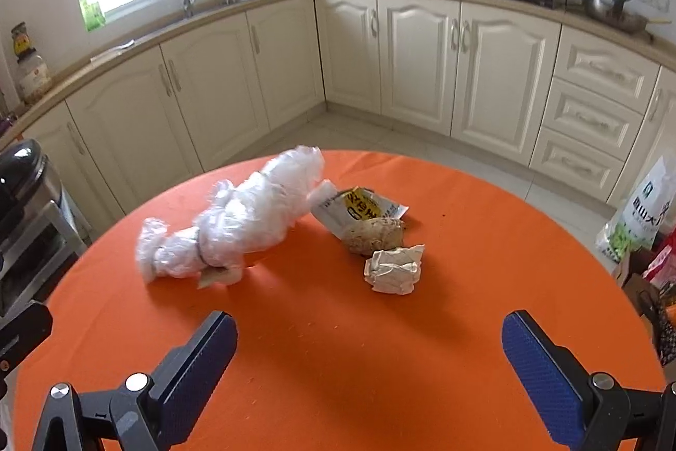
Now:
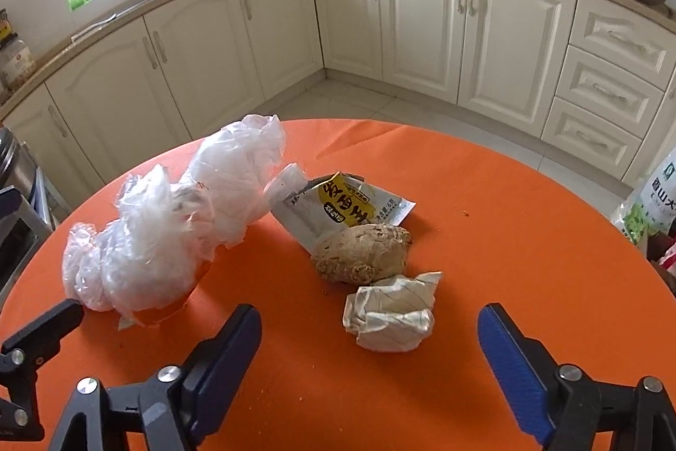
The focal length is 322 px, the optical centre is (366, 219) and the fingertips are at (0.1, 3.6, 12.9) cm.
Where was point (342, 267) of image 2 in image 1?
[363, 242]
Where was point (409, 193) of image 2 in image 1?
[405, 202]
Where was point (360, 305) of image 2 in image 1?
[375, 261]
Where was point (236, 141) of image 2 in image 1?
[295, 162]
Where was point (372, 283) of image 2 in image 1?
[382, 250]
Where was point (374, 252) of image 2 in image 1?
[383, 232]
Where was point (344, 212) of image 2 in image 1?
[361, 213]
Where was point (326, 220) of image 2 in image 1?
[348, 218]
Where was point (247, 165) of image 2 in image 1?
[299, 175]
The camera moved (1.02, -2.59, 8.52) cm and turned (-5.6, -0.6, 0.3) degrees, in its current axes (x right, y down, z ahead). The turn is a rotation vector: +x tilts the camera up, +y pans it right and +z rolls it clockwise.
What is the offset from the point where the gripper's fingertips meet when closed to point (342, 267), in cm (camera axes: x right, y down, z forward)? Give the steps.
In image 1: (363, 242)
Lens distortion: small
With the camera's turn undone = (363, 242) rotated by (5.6, 0.6, -0.3) degrees = (366, 210)
Disparity in y = 210 - 267 = -57 px
Pixels from centre = 210 - 219 = -9 px
Depth = (focal length · move down - pixels from centre · move ahead) / disparity = (322 · (-2.59) - (-9) · 8.52) / (-57) = (-833.98 - (-76.68)) / (-57) = -757.3 / (-57) = 13.3 cm
Right of the camera = (x - centre x) · depth / focal length = (342 - 366) · 13.3 / 322 = -1.0 cm
Down from the camera = (y - centre y) · depth / focal length = (267 - 219) · 13.3 / 322 = 2.0 cm
From the fingertips = (right, down, depth) - fingertips = (-1.0, 2.0, 13.3) - (0.1, 3.6, 12.9) = (-1.1, -1.6, 0.4) cm
Would closing now pinch that exact spot? maybe
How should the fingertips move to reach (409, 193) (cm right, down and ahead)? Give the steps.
In image 1: (405, 202)
Lens distortion: small
With the camera's turn undone = (405, 202) rotated by (5.6, 0.6, -0.3) degrees = (409, 170)
Disparity in y = 170 - 193 = -23 px
Pixels from centre = 170 - 219 = -49 px
Depth = (focal length · move down - pixels from centre · move ahead) / disparity = (322 · (-2.59) - (-49) · 8.52) / (-23) = (-833.98 - (-417.48)) / (-23) = -416.5 / (-23) = 18.1 cm
Right of the camera = (x - centre x) · depth / focal length = (409 - 366) · 18.1 / 322 = 2.4 cm
Down from the camera = (y - centre y) · depth / focal length = (193 - 219) · 18.1 / 322 = -1.5 cm
From the fingertips = (right, down, depth) - fingertips = (2.4, -1.5, 18.1) - (0.1, 3.6, 12.9) = (2.3, -5.1, 5.2) cm
Would closing now pinch that exact spot? no
